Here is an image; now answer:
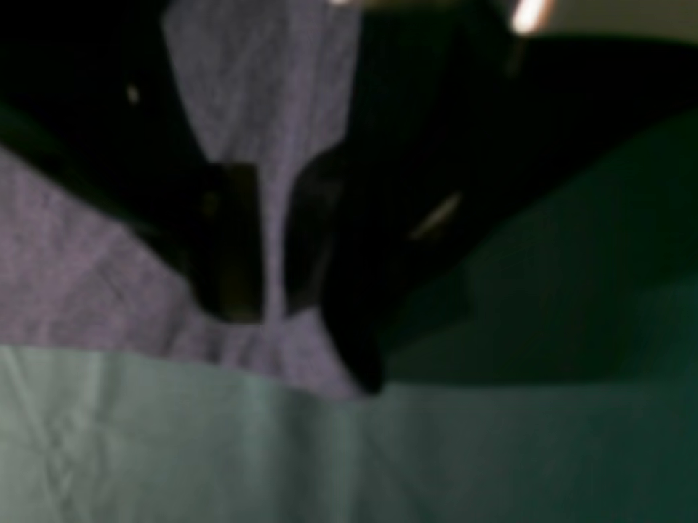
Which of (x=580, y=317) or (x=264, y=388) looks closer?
(x=580, y=317)

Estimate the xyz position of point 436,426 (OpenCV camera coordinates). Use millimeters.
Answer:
(24, 47, 112)

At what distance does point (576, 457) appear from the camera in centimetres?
9.9

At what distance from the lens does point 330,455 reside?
12.4 cm

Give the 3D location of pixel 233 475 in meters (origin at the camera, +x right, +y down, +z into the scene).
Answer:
(-0.043, 0.080, 0.140)

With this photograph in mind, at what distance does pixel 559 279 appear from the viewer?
103mm

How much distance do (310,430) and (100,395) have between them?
117 millimetres

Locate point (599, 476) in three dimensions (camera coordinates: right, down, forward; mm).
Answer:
(56, 49, 96)

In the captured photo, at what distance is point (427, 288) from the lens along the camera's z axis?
106 mm

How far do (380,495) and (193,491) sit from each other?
7.8cm

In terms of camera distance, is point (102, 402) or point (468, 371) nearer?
point (468, 371)

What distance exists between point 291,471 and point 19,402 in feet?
0.597

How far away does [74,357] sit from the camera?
17.9 cm

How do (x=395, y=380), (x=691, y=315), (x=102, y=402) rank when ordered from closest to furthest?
(x=691, y=315) < (x=395, y=380) < (x=102, y=402)

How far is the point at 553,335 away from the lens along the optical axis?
103 millimetres

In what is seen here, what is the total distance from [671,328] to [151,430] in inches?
7.01

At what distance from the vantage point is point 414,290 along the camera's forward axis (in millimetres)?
106

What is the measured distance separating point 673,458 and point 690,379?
1.7 centimetres

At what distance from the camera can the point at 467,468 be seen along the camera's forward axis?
0.108 m

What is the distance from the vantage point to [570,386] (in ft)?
0.329

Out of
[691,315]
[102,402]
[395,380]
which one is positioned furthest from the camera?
[102,402]

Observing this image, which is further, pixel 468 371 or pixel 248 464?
pixel 248 464

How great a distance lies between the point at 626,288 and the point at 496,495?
0.060m
